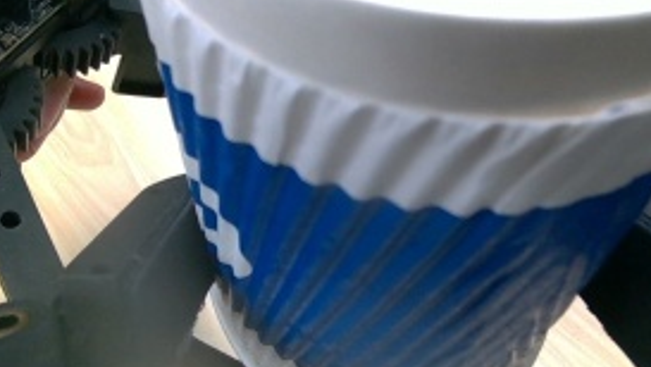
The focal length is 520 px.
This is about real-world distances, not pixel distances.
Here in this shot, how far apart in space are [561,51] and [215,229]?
0.047 metres

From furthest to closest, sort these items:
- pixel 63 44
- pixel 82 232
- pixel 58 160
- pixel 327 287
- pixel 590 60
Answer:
pixel 58 160 → pixel 82 232 → pixel 63 44 → pixel 327 287 → pixel 590 60

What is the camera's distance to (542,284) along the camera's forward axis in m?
0.060

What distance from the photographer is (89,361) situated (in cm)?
6.7

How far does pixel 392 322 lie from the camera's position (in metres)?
0.063

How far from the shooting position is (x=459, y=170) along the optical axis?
44 millimetres

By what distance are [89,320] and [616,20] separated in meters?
0.065

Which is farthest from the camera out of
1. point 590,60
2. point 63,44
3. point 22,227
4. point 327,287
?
point 63,44

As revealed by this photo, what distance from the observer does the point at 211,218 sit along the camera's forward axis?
0.068 metres

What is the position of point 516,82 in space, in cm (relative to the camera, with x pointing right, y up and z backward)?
(1.4, 0.8, -3.8)

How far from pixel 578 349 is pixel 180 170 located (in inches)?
13.27

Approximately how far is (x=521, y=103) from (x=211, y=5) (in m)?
0.026

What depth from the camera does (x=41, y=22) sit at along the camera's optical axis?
11.2cm

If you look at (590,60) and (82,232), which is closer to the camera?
(590,60)

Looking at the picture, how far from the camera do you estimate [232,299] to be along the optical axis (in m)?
0.079

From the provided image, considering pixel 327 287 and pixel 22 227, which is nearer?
pixel 327 287

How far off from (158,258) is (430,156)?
0.147ft

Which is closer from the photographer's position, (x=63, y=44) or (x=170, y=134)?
(x=63, y=44)

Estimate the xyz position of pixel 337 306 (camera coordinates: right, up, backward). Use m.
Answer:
(0.002, -0.015, -0.063)

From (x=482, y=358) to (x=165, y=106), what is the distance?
1.439 feet

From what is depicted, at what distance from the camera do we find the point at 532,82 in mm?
38

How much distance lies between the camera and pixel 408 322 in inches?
2.48

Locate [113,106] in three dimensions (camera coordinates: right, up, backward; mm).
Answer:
(-190, 70, -468)
